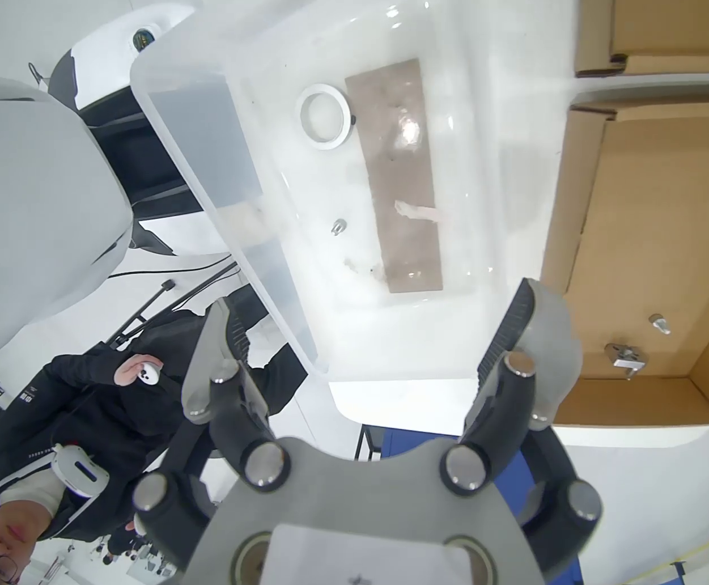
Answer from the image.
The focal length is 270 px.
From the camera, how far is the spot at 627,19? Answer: 14.6 cm.
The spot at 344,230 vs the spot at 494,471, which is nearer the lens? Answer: The spot at 494,471.
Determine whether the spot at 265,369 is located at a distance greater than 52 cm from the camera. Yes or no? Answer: Yes.
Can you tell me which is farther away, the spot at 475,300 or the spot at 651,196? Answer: The spot at 475,300.
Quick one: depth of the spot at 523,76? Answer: 18.3 cm.
